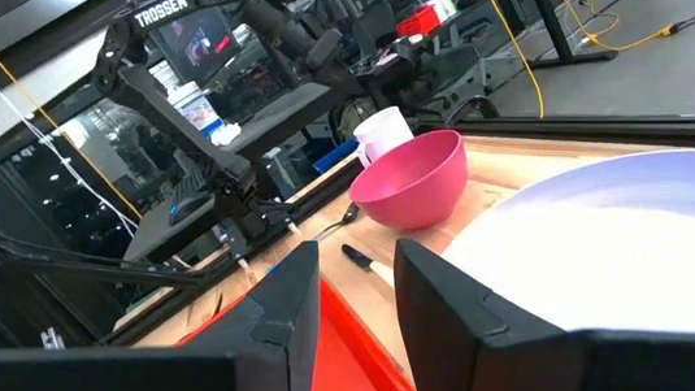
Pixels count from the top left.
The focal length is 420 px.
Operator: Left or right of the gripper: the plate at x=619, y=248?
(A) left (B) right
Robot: (B)
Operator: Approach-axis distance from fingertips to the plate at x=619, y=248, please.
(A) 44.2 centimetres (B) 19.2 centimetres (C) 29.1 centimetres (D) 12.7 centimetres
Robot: (B)
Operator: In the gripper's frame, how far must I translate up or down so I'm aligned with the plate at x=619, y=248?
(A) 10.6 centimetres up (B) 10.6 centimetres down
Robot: (B)
